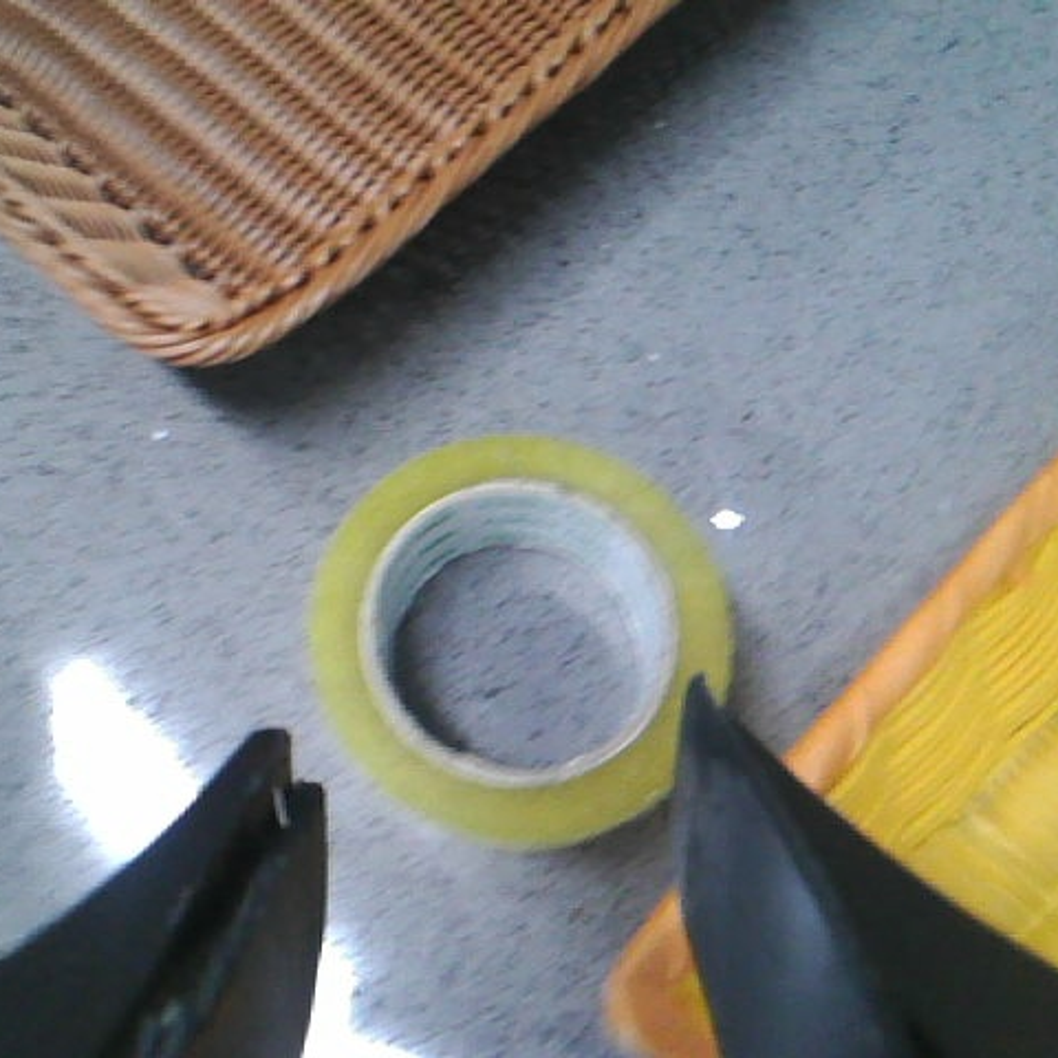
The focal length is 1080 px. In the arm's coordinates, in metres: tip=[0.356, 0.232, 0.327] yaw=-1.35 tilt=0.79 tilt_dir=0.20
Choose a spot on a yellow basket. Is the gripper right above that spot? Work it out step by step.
Yellow basket: at (1003, 748)
Where the gripper would land: (485, 925)
Error right in the image ≈ 0.143 m
Error up in the image ≈ 0.042 m
Image right, in the arm's axes = (cos(yaw), sin(yaw)) = (cos(-1.35), sin(-1.35)) = (0.219, -0.976)
Image up, in the arm's axes = (-sin(yaw), cos(yaw)) = (0.976, 0.219)
Move = error right * image right + error up * image up = 0.143 * (0.219, -0.976) + 0.042 * (0.976, 0.219) = (0.072, -0.130) m
Target = tip + move = (0.356, 0.232) + (0.072, -0.130) = (0.428, 0.102) m
Length of the move = sqrt(0.072^2 + (-0.130)^2) = 0.149 m
Lined up (within 0.02 m)? 0.149 >= 0.02, so no
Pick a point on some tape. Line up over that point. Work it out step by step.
Tape: at (538, 494)
Where the gripper would land: (485, 925)
Error right in the image ≈ 0.017 m
Error up in the image ≈ 0.106 m
Image right, in the arm's axes = (cos(yaw), sin(yaw)) = (cos(-1.35), sin(-1.35)) = (0.219, -0.976)
Image up, in the arm's axes = (-sin(yaw), cos(yaw)) = (0.976, 0.219)
Move = error right * image right + error up * image up = 0.017 * (0.219, -0.976) + 0.106 * (0.976, 0.219) = (0.107, 0.007) m
Target = tip + move = (0.356, 0.232) + (0.107, 0.007) = (0.463, 0.239) m
Length of the move = sqrt(0.107^2 + 0.007^2) = 0.107 m
Lined up before moving (within 0.02 m)? 0.107 >= 0.02, so no
